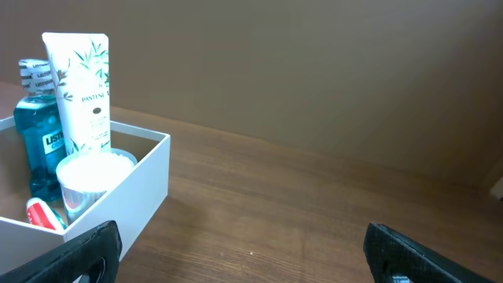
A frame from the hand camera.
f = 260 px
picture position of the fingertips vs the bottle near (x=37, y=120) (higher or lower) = lower
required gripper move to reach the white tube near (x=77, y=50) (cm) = left by 18, then up by 5, then forward by 21
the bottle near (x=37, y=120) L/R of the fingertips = left
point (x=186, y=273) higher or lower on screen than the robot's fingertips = lower
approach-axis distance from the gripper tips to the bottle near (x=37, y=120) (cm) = 19
